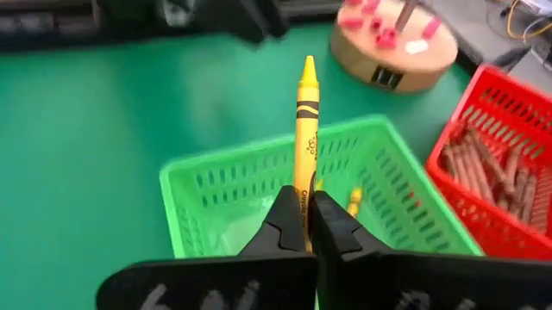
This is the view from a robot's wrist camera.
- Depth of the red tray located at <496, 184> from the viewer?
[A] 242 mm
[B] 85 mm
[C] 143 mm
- A
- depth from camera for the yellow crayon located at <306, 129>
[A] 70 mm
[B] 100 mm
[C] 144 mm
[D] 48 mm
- B
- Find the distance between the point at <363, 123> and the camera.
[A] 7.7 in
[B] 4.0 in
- A
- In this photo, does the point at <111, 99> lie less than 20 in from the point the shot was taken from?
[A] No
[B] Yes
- B
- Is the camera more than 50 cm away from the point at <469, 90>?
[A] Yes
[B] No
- B
